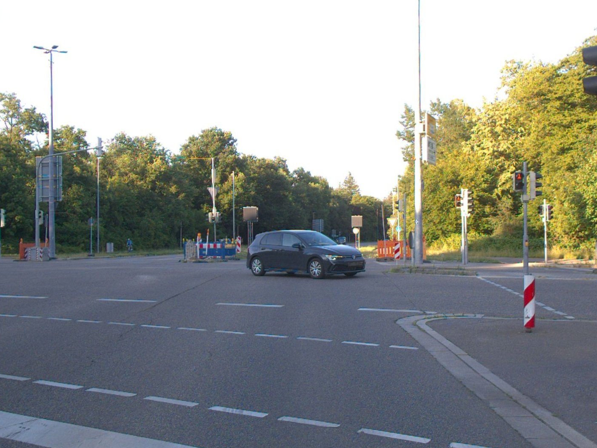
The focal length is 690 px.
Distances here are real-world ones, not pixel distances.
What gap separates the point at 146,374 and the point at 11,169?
64.4 metres

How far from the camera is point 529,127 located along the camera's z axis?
6433cm

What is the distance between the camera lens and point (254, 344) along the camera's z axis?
914cm

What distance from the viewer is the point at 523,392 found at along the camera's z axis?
6.51 m

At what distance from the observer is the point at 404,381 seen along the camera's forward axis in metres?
7.01

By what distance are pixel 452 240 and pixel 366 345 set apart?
157 feet

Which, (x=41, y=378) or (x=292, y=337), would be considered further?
(x=292, y=337)

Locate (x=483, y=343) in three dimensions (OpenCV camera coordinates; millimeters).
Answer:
(2517, 1542, 9276)

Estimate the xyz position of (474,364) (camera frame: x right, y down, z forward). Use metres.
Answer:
(2.06, 1.56, 7.96)

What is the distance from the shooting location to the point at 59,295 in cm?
1678

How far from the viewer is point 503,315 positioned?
39.6 feet

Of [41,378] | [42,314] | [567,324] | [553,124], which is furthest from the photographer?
[553,124]

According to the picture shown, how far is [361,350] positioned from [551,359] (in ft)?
7.49

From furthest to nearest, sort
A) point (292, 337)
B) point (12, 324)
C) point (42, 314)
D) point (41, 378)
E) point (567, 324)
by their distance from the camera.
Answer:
point (42, 314) → point (12, 324) → point (567, 324) → point (292, 337) → point (41, 378)

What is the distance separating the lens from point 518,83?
65.5 meters

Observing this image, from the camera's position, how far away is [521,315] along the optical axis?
12083 millimetres

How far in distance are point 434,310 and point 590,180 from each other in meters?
34.1

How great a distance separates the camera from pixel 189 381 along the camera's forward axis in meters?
7.08

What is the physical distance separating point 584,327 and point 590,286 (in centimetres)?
693

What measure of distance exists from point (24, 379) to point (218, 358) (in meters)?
2.18

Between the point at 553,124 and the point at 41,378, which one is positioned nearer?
the point at 41,378

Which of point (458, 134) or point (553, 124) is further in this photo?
point (458, 134)

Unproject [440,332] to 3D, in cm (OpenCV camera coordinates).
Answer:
(213, 155, 1024)
